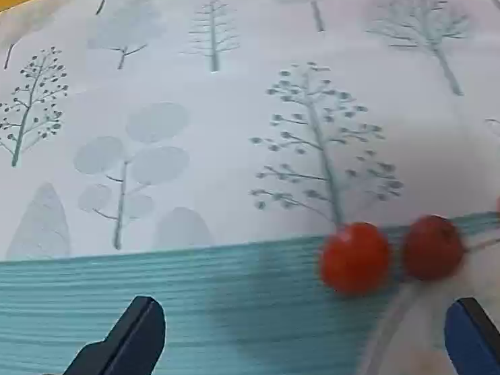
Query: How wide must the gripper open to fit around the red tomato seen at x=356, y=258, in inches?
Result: 1.3 inches
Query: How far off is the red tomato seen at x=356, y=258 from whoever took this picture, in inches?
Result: 7.3 inches
